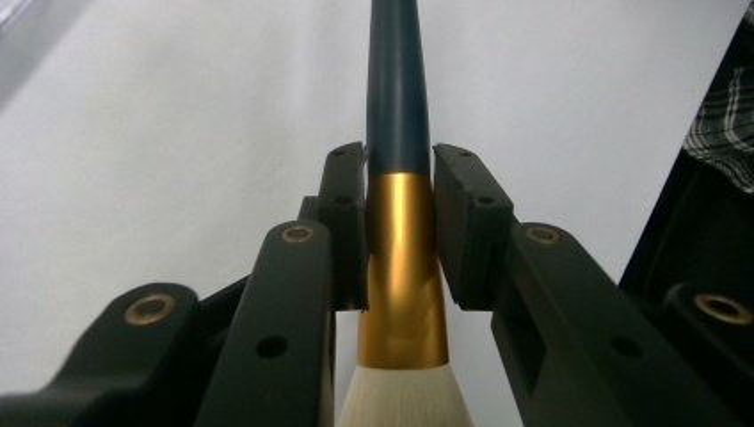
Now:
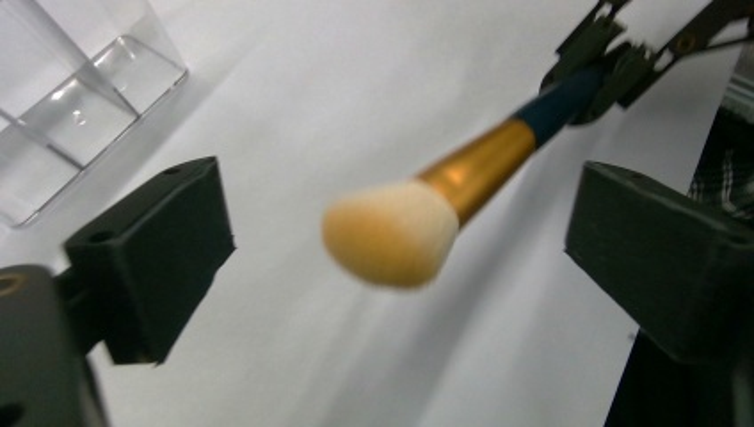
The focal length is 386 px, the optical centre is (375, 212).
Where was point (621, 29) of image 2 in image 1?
moved
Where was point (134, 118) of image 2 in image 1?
out of view
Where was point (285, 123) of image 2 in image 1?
[196, 46]
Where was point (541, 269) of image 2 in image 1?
hidden
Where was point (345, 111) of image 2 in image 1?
[275, 28]
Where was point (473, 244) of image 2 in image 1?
hidden
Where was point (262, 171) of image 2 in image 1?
[169, 111]
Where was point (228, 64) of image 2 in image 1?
out of view
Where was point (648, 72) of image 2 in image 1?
moved
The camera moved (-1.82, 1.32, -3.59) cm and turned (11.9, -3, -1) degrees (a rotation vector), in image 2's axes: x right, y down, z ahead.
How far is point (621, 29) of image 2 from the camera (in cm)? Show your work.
Match in image 1: it moved, so can't triangulate
Estimated depth ≈ 15.0 cm
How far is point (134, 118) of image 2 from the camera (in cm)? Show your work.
Match in image 1: out of view, so can't triangulate
Estimated depth ≈ 22.2 cm
